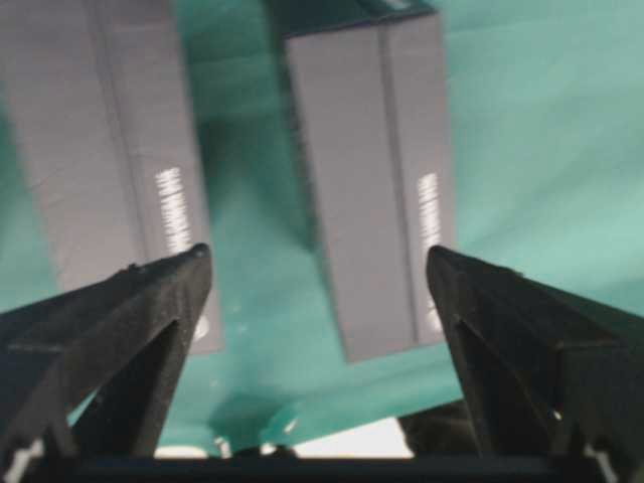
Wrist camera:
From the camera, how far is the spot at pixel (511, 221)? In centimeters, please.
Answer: 36.3
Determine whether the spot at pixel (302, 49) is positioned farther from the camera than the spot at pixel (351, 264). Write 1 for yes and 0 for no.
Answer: 0
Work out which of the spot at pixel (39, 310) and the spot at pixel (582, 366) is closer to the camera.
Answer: spot at pixel (582, 366)
